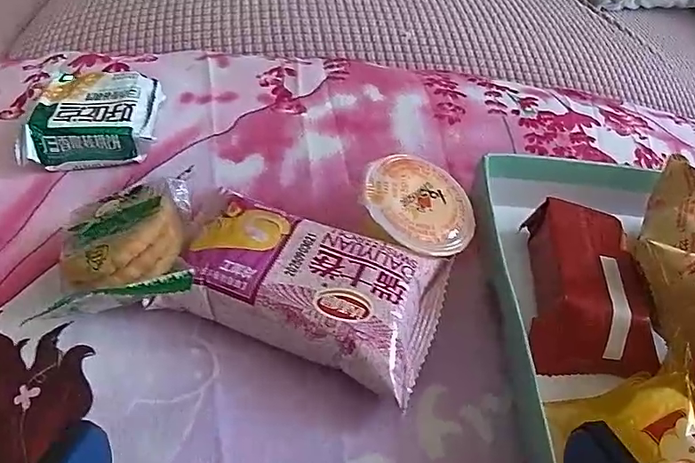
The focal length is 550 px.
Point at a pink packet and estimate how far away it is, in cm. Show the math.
Position in the image: (326, 300)
Endpoints: (193, 240), (433, 337)
Apparent span = sqrt((433 - 193)^2 + (337 - 240)^2) = 259 px
Physical span: about 9.3 cm
Depth = focal length * physical span / apparent span = 550 * 9.3 / 259 = 19.7 cm
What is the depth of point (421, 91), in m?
0.305
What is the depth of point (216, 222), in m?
0.202
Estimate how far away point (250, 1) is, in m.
0.369
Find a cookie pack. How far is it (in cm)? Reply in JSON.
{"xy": [127, 251], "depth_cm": 17.9}
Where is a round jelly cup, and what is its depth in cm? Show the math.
Position in the image: (418, 203)
Endpoints: (365, 177), (473, 234)
Apparent span = sqrt((473 - 365)^2 + (234 - 177)^2) = 122 px
Physical span: about 4.9 cm
Depth = focal length * physical span / apparent span = 550 * 4.9 / 122 = 22.1 cm
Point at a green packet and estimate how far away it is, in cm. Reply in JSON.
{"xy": [91, 122], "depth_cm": 23.3}
